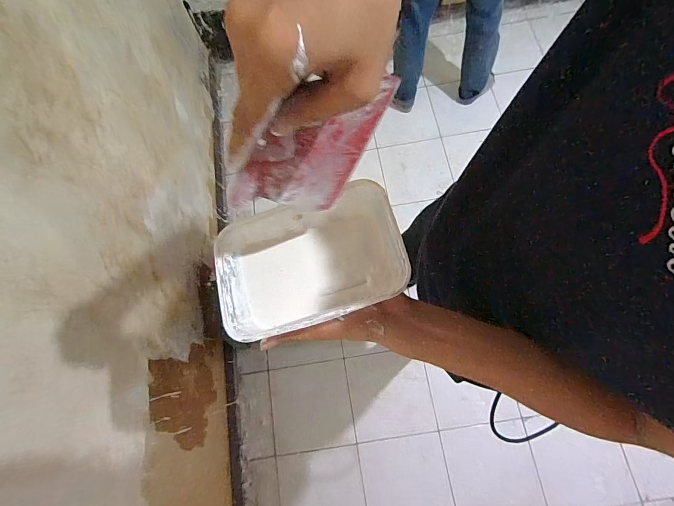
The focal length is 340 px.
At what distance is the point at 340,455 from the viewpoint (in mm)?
1219

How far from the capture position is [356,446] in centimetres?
121.8

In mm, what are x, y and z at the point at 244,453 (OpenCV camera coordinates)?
(-330, 718, 1229)

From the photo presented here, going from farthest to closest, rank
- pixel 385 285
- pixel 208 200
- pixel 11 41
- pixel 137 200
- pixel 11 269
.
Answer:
pixel 208 200 → pixel 137 200 → pixel 11 41 → pixel 11 269 → pixel 385 285

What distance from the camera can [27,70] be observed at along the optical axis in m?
0.637

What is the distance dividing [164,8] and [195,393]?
1.558m

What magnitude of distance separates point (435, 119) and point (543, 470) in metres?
1.515

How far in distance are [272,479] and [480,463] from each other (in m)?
0.743

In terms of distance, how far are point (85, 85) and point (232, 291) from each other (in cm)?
78.2

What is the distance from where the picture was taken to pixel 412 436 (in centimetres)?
124.2

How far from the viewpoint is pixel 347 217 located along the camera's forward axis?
356 millimetres

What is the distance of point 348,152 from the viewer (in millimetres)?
279

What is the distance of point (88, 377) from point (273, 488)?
2.745 ft

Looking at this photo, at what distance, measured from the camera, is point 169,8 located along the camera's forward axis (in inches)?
58.50

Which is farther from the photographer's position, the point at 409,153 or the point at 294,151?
the point at 409,153

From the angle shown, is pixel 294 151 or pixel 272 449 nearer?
pixel 294 151

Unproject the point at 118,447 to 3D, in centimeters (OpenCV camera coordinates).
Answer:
(-43.5, 38.6, 68.3)

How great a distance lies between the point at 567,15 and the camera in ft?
5.930

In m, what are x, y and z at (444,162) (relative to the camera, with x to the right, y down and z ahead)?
(0.485, -0.409, 1.552)

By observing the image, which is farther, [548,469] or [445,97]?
[445,97]

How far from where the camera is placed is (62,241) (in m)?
0.640

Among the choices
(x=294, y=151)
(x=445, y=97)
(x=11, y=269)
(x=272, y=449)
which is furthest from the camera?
(x=445, y=97)

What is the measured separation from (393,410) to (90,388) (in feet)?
3.189
